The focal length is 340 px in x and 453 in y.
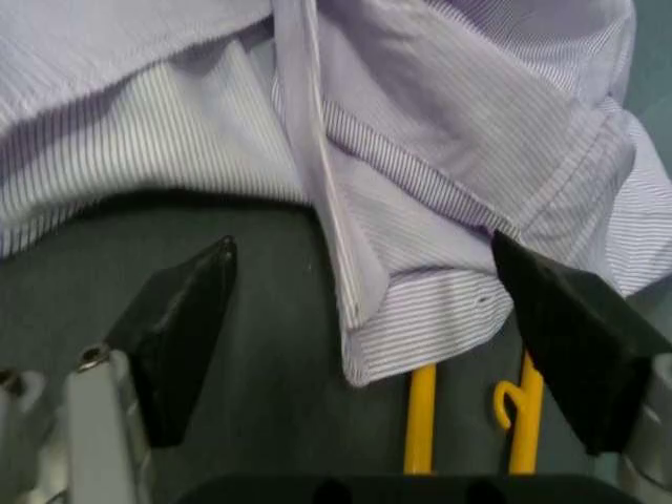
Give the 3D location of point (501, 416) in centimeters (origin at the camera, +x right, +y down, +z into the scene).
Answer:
(8.7, 6.3, 17.5)

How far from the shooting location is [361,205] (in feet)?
0.52

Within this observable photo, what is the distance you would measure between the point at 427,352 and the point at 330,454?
56 mm

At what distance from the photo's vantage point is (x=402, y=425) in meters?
0.16

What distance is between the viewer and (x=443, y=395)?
0.564ft

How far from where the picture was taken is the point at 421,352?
156 millimetres

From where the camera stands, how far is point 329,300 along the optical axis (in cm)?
16.0

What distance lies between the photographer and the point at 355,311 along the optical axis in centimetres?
13.5

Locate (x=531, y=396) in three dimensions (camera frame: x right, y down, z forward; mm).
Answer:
(104, 56, 177)

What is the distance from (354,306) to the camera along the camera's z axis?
0.439ft

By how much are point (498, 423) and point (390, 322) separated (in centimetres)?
7.9

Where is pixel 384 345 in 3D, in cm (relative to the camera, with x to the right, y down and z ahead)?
(2.3, 3.1, 15.4)

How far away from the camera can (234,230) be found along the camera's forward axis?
14.9 centimetres

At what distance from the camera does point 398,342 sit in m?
0.15
